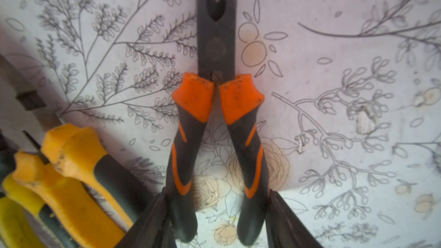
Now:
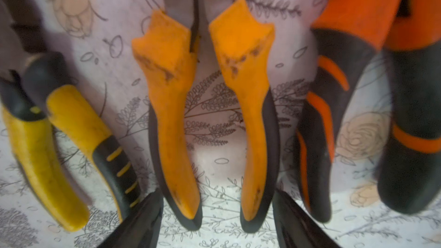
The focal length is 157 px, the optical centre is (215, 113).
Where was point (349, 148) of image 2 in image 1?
[194, 200]
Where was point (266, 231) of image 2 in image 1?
out of view
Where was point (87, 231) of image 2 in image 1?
out of view
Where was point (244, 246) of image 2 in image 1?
out of view
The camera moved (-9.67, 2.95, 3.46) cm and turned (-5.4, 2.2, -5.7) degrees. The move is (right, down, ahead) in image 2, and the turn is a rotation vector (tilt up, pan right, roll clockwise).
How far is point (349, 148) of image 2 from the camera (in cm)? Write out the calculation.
Match in image 1: (194, 200)
Lens distortion: small, but non-square pixels can throw off triangulation
Estimated depth ≈ 8.4 cm
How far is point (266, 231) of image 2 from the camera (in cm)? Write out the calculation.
Match in image 1: out of view, so can't triangulate
Estimated depth ≈ 11.2 cm
